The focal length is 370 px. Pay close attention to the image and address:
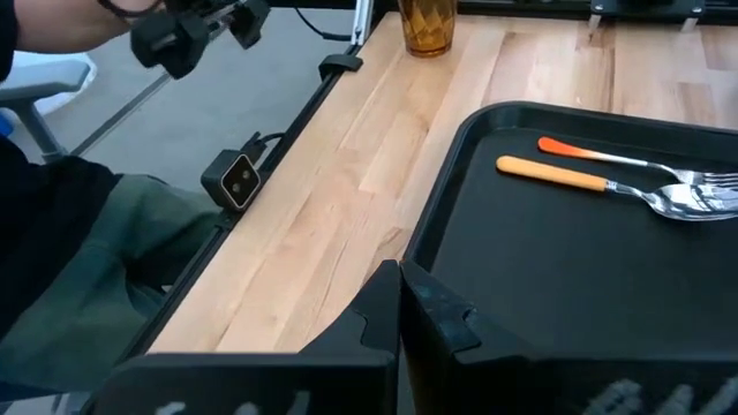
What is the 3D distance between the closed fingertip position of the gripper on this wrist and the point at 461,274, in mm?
221

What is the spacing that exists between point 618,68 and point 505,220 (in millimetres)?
282

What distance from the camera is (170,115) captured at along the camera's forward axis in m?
1.956

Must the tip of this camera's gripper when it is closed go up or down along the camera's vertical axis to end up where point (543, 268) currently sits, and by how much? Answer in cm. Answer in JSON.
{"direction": "down", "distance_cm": 3.0}

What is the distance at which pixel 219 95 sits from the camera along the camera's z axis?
201.2cm

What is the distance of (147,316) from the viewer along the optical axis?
2.060 ft

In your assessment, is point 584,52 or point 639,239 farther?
point 584,52

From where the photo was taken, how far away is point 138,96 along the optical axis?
6.964 ft

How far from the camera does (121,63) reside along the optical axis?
7.884 feet

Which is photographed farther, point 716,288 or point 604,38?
point 604,38

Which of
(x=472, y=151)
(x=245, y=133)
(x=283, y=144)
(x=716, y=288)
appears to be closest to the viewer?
(x=716, y=288)

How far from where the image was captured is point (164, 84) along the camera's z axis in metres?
2.161

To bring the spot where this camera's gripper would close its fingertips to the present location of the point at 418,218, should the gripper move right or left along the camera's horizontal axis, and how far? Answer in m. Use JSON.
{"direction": "right", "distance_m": 0.040}

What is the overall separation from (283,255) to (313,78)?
70.74 inches

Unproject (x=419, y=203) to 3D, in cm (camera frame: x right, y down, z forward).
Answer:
(5.3, -0.6, 37.0)

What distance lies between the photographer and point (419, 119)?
17.65 inches

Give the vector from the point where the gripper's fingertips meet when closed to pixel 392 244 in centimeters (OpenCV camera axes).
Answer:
(1.5, 1.4, 23.6)

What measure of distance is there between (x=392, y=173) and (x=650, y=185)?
0.243 metres

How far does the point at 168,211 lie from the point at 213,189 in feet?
1.481

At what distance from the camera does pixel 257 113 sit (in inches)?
73.10

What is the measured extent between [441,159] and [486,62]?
191 millimetres

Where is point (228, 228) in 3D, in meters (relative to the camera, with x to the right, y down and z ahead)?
(-0.140, 0.019, 0.383)

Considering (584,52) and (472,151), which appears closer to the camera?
(472,151)

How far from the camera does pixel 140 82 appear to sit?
221.5 cm

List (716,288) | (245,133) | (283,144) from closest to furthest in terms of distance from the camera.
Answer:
1. (716,288)
2. (283,144)
3. (245,133)

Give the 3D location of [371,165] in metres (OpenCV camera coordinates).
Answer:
(0.007, -0.049, 0.412)

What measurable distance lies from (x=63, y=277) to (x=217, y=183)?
43.5cm
